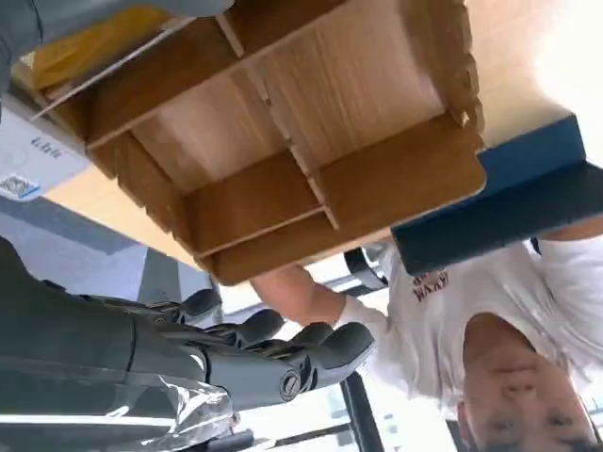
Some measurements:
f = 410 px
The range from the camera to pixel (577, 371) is 72.4 cm.
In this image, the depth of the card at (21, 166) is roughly 28.6 cm.
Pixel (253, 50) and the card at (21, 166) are 20.9 cm apart.
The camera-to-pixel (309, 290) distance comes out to 67.7 cm.
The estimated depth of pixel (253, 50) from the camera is 19.9 cm.
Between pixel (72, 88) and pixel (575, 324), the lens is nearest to pixel (72, 88).
